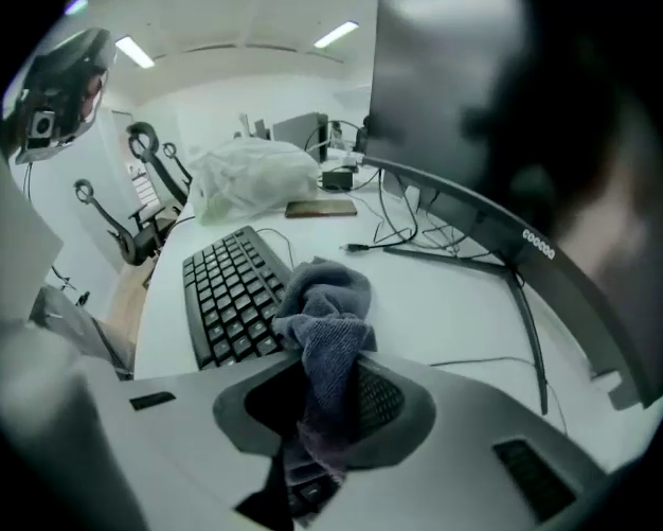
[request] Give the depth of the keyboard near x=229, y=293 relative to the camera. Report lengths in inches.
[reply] 7.0 in.
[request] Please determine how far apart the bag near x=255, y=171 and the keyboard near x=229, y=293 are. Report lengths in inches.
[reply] 9.7 in.
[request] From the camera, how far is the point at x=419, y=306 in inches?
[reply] 7.1 in.
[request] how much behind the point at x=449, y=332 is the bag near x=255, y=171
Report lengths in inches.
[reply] 4.9 in.
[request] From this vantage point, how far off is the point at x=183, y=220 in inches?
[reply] 13.2 in.
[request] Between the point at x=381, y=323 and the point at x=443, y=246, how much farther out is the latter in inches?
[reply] 2.7 in.
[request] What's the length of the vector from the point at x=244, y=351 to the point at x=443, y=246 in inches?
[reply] 12.5 in.
